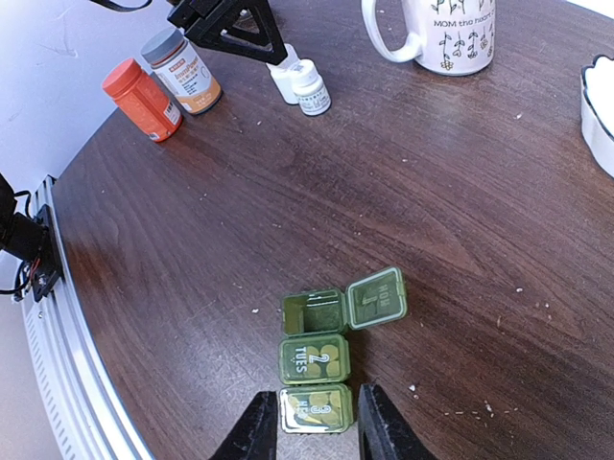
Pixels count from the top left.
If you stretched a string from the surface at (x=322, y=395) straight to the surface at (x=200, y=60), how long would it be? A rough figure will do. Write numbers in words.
thirty-six centimetres
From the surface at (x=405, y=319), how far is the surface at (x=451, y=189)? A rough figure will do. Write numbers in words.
ten centimetres
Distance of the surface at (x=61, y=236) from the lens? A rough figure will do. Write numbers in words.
thirty-eight centimetres
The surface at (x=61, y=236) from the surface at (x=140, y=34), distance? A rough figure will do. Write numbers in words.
forty-one centimetres
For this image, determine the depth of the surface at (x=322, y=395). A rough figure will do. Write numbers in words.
sixteen centimetres
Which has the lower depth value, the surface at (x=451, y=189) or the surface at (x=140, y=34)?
the surface at (x=451, y=189)
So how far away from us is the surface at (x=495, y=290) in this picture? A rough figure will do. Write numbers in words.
eighteen centimetres
